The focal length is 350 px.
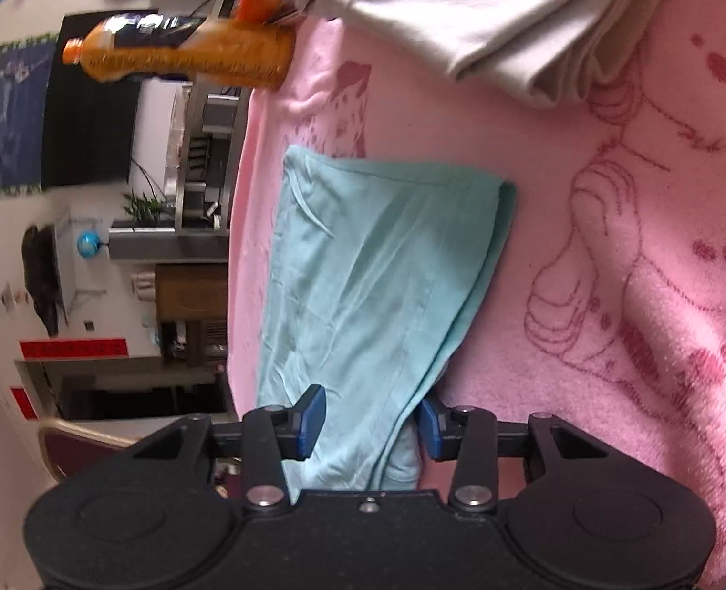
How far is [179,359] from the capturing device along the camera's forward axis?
2.46 meters

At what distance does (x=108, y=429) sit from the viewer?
9.414ft

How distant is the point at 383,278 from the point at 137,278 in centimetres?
250.2

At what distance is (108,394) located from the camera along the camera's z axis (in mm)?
3112

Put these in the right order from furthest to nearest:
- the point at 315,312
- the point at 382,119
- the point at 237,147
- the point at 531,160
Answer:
1. the point at 237,147
2. the point at 315,312
3. the point at 382,119
4. the point at 531,160

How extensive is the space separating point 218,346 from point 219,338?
0.08 metres

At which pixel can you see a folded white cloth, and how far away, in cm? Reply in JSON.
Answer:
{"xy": [507, 32], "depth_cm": 6.5}

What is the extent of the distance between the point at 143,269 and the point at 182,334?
1.821 feet

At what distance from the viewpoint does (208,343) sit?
2.46m

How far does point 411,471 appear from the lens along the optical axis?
15.3cm

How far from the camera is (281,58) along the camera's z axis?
338 mm

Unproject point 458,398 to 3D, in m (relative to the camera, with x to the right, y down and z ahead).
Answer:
(0.039, 0.042, 0.138)

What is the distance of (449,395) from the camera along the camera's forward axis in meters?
0.14

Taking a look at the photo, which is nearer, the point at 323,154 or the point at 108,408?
the point at 323,154

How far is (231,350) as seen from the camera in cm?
63.8

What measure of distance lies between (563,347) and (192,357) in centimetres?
278.5

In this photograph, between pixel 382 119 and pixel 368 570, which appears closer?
pixel 368 570

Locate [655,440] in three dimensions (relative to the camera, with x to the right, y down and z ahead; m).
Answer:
(0.078, 0.038, 0.064)
